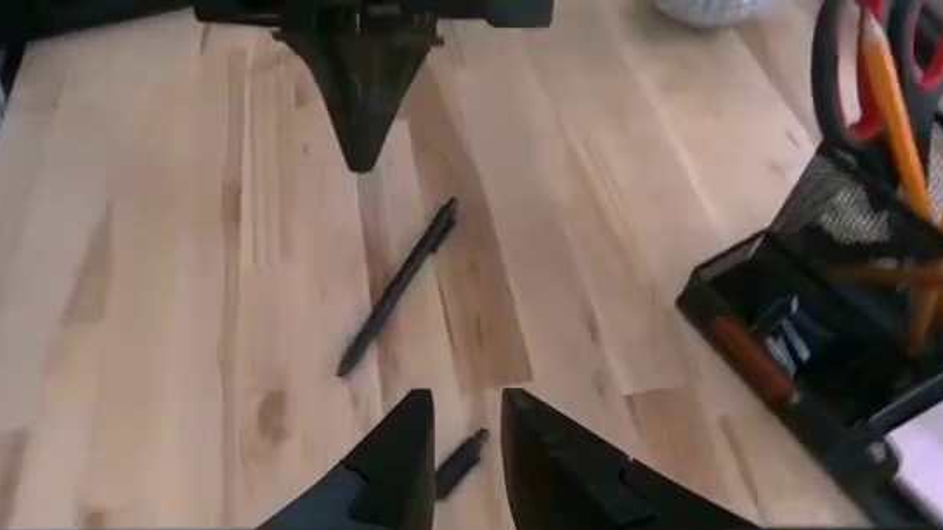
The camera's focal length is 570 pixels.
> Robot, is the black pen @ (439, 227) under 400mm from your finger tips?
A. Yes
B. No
A
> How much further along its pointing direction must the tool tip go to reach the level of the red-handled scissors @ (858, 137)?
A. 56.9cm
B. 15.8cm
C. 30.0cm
B
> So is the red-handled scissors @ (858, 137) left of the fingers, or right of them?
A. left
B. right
B
